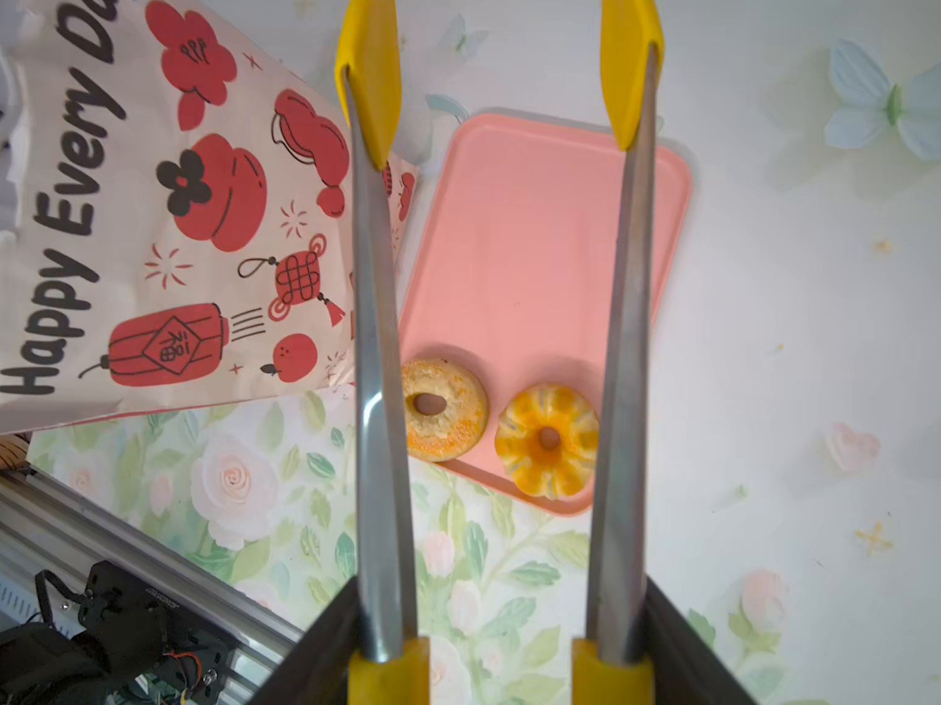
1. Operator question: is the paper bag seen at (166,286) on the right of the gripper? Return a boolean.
False
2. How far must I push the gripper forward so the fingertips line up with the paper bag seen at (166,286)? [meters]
0.137
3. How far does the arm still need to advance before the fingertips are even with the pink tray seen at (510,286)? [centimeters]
29.5
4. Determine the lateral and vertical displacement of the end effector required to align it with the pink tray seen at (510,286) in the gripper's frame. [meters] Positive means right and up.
0.008, -0.028
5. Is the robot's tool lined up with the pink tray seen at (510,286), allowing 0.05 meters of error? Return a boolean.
True
